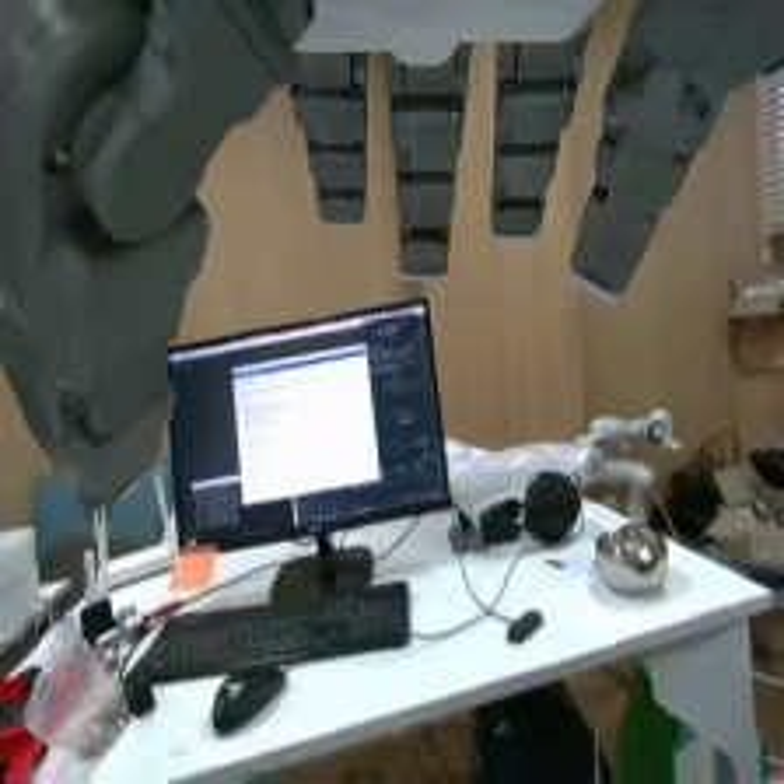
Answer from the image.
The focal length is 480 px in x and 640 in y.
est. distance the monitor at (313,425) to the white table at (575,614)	54 cm.
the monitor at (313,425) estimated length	54 cm.
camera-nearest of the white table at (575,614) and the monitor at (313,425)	The white table.
